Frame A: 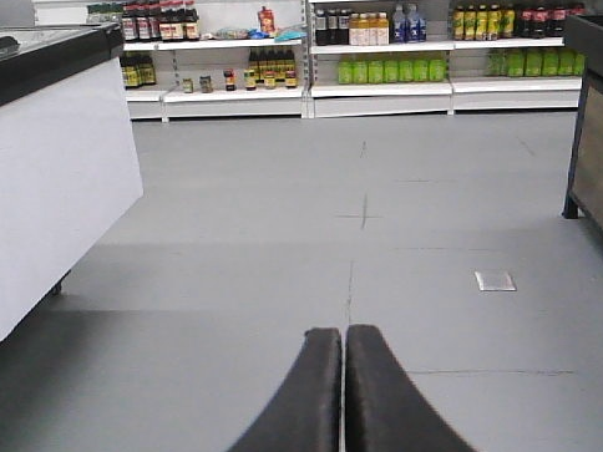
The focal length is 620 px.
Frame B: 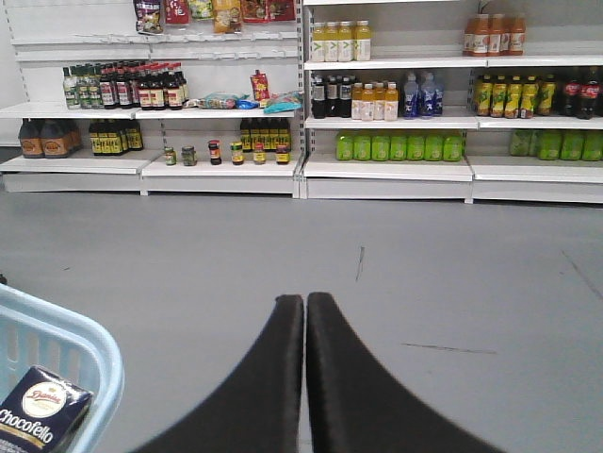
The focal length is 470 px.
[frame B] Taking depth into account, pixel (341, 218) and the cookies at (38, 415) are 2.11 metres apart.
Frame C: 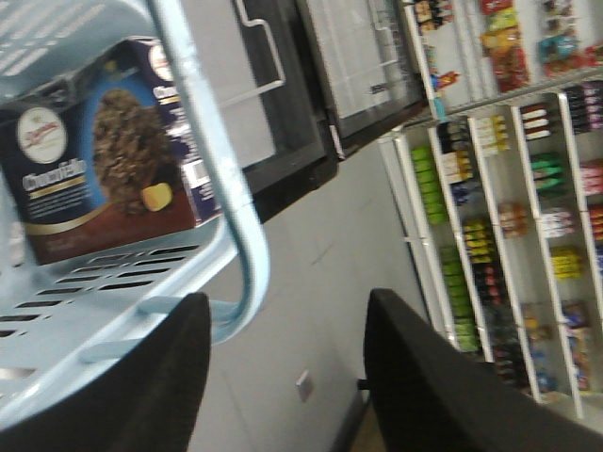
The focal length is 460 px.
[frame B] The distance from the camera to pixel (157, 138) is 2.98 metres.
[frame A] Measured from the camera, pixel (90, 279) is 2.18 metres away.
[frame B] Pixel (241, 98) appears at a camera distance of 2.68 metres.
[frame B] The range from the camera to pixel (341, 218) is 2.35 metres.
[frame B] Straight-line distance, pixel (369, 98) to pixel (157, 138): 1.41 metres.
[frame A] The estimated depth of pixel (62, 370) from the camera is 1.72 metres.
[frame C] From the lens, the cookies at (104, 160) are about 0.31 metres away.
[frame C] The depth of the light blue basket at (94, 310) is 0.25 metres.
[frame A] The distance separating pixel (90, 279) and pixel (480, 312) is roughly 1.31 metres.
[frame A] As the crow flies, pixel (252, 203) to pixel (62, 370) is 1.18 metres.
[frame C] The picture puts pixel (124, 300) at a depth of 0.25 metres.
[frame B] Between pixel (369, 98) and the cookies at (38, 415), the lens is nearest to the cookies at (38, 415).
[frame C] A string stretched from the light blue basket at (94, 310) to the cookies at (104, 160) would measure 0.10 metres.
